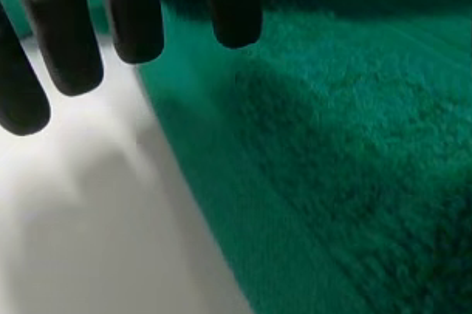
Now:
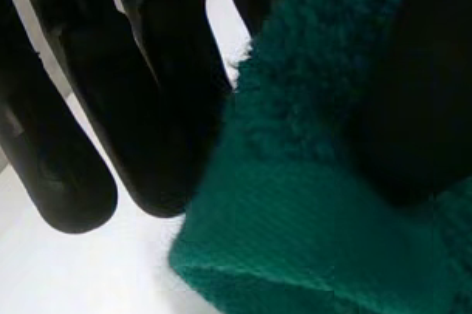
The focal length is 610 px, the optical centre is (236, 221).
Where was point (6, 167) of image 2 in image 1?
out of view
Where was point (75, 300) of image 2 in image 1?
out of view
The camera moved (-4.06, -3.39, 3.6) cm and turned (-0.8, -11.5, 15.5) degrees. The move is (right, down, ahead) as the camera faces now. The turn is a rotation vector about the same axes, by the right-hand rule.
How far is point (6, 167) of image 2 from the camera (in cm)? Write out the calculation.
Same point in image 1: out of view, so can't triangulate
Depth by eye: about 56.5 cm
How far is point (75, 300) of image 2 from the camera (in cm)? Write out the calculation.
Same point in image 1: out of view, so can't triangulate
Depth by eye: about 27.9 cm
